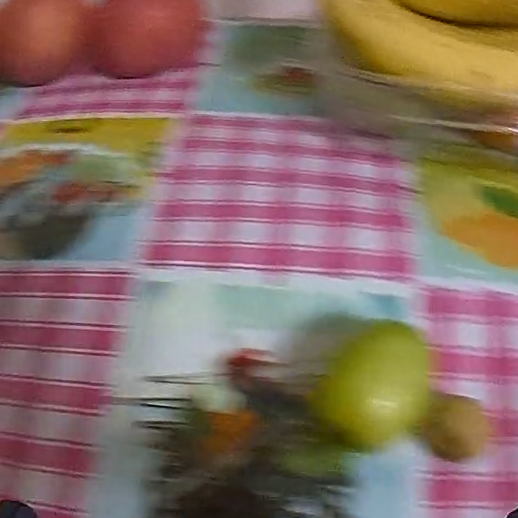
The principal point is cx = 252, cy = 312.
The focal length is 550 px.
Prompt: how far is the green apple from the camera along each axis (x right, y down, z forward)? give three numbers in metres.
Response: (0.035, 0.014, 0.174)

